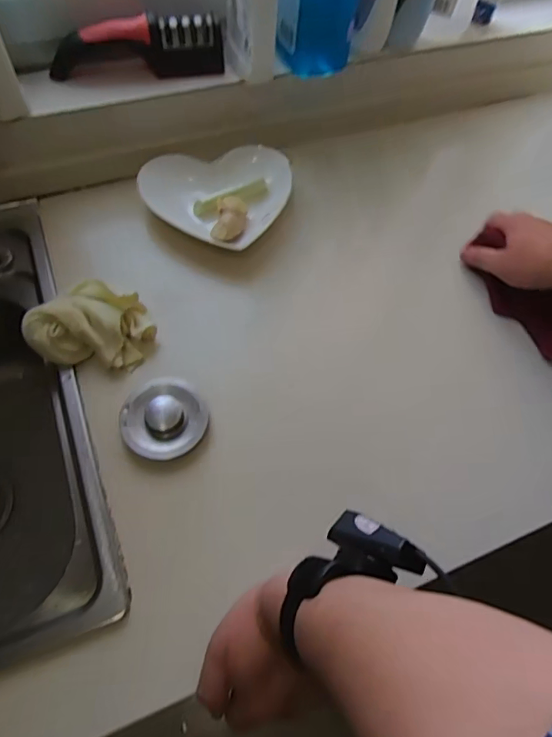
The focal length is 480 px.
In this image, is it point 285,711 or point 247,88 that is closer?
point 285,711

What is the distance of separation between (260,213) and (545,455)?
429 millimetres

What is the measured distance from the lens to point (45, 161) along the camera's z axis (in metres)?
0.590

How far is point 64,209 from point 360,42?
1.497 feet

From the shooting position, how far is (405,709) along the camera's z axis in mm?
187

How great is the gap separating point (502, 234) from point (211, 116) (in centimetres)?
39.5

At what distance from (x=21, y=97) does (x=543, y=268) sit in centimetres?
60.9

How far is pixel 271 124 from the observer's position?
26.20 inches

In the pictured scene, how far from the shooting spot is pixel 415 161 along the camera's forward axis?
2.671 ft

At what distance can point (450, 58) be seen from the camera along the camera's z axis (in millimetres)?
702

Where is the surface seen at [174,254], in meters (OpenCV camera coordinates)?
(-0.125, -0.141, 0.590)

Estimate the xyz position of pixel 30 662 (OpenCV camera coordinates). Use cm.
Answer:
(-19.0, 22.8, 37.1)

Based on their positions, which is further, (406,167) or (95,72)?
(406,167)

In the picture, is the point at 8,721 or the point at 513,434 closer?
the point at 8,721

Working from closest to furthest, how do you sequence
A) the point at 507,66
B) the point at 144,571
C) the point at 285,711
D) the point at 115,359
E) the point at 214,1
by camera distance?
the point at 285,711
the point at 144,571
the point at 115,359
the point at 214,1
the point at 507,66

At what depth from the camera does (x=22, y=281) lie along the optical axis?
1.849ft

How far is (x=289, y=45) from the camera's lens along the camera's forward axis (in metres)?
0.601

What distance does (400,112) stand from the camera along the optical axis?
0.735 metres

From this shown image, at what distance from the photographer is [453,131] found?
78.7 centimetres

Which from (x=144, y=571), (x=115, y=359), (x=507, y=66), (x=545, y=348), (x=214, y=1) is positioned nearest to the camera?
(x=144, y=571)

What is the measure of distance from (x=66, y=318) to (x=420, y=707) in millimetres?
437

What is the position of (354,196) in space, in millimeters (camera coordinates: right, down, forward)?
(136, -300, 835)

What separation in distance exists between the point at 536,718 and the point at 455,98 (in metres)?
0.821
